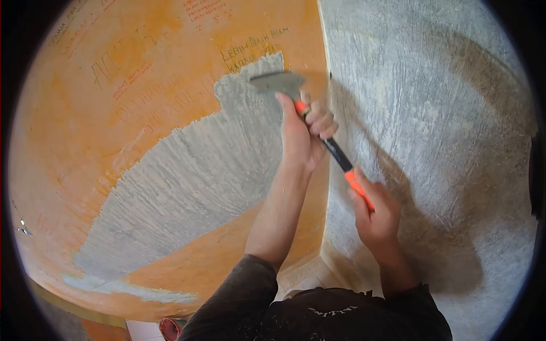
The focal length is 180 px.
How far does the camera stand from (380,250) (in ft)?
0.77

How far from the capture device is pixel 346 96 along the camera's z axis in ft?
1.00

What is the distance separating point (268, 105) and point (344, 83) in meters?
0.16

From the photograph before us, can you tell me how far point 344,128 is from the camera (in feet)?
1.23

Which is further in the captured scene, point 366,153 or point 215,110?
point 366,153

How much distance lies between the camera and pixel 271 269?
316 millimetres

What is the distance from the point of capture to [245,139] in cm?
33.0

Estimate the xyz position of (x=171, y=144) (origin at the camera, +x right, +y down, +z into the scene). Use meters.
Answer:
(-0.179, -0.054, 0.257)

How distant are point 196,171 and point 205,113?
12.1 centimetres

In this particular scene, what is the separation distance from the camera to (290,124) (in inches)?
9.70

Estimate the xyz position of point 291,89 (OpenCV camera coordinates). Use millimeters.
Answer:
(24, -137, 252)

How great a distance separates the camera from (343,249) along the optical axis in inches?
33.27

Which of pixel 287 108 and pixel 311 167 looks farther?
pixel 311 167

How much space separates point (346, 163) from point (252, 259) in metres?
0.25

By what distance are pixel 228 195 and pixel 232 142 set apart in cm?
14.7

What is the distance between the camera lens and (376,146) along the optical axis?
0.30m

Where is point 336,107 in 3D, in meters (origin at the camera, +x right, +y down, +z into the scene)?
(0.134, -0.152, 0.353)

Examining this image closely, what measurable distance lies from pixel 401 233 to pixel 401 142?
231 mm

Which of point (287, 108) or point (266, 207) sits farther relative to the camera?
point (266, 207)

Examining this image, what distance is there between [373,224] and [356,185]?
6.8 centimetres

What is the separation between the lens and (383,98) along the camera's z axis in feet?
0.73
